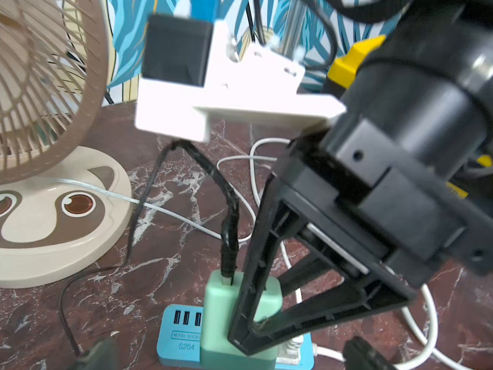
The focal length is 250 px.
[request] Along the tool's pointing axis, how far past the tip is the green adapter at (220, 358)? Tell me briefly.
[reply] Close to 2.2 cm.
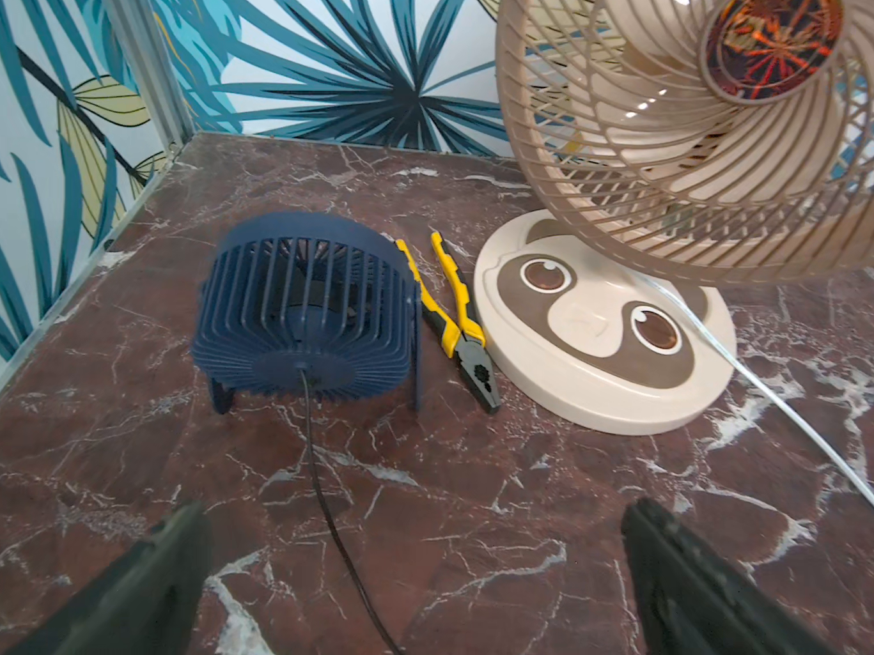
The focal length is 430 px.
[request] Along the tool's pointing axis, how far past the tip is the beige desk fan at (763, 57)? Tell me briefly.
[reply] Close to 13.5 cm.
